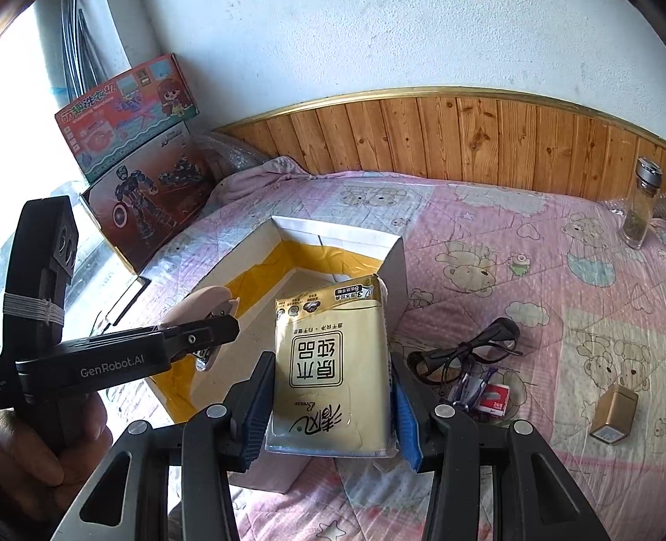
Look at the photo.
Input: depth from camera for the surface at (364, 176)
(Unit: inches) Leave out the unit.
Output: 28
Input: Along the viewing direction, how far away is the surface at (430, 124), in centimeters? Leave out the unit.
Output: 54
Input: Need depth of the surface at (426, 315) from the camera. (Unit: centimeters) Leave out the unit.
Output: 36
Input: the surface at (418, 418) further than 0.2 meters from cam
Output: No.
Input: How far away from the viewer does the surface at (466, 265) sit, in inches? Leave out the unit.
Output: 16
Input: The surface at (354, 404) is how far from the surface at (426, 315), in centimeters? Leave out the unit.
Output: 30
